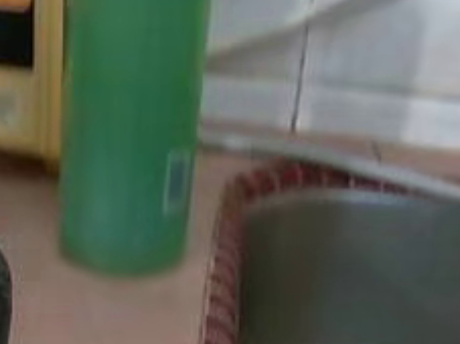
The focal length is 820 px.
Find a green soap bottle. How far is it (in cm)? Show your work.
Position in the image: (136, 65)
Opposite edges: (67, 7), (208, 16)
Span in the image = √((208 - 67)² + (16 - 7)²) = 141 px
Actual span ≈ 5.7 cm
Depth = focal length · actual span / span in the image = 820 · 5.7 / 141 = 33.1 cm
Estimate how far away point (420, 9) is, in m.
0.56
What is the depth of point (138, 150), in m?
0.34
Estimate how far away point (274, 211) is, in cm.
49.6
